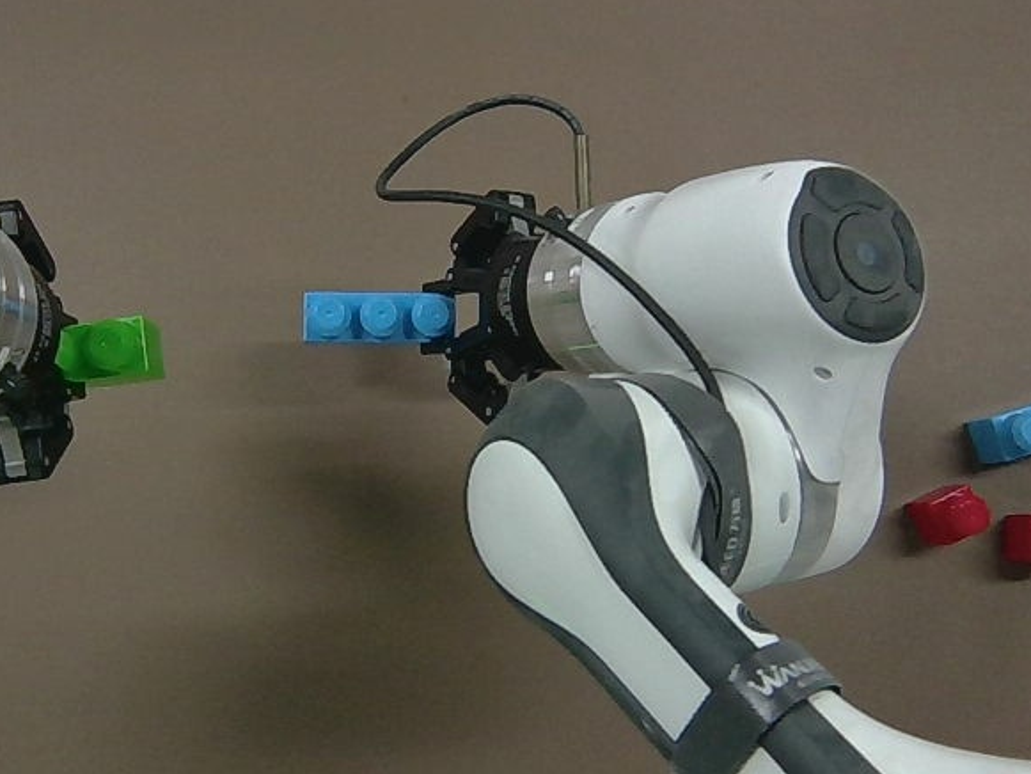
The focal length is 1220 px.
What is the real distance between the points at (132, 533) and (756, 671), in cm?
53.9
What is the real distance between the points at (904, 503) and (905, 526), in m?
0.016
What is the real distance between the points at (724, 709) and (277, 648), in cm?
48.7
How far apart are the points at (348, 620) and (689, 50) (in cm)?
47.6
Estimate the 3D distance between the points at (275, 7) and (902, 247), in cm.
54.7
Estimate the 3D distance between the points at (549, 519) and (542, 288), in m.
0.164
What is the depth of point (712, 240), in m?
0.480
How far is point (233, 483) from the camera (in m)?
0.847
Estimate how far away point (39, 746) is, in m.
0.830
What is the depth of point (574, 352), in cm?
58.5
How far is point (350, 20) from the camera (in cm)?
88.6
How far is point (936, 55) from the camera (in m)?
0.882
